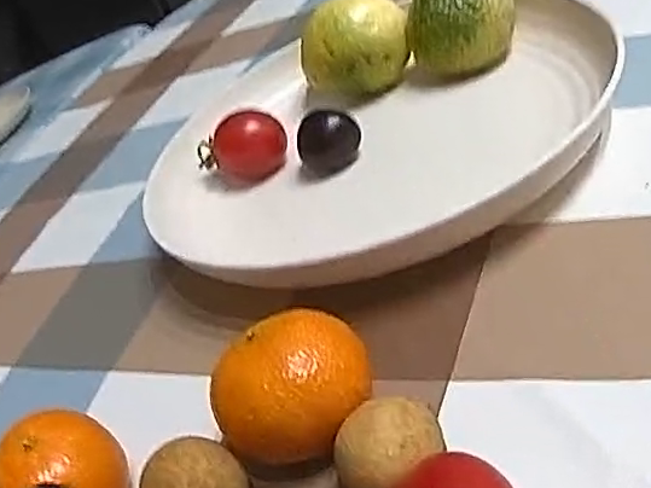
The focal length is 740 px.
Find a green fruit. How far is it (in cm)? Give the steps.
Position in the image: (466, 7)
Edge pixels: (408, 20), (515, 20)
Apparent size = 515 − 408 = 107 px
Real size ≈ 4.7 cm
Distance from the camera = focal length × real size / apparent size = 740 × 4.7 / 107 = 32.5 cm
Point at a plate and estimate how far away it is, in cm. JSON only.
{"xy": [4, 110], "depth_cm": 99.7}
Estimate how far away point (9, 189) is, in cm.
48.2
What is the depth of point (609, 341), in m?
0.191
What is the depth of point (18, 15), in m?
2.357
